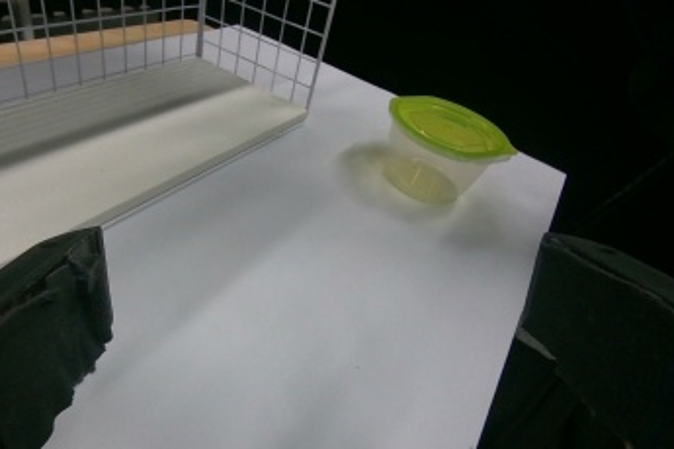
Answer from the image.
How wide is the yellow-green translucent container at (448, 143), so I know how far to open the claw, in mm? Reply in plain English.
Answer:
The true width of the yellow-green translucent container at (448, 143) is 94 mm.
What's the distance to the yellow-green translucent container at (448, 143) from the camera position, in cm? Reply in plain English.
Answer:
The yellow-green translucent container at (448, 143) lies at roughly 34.5 cm from the camera.
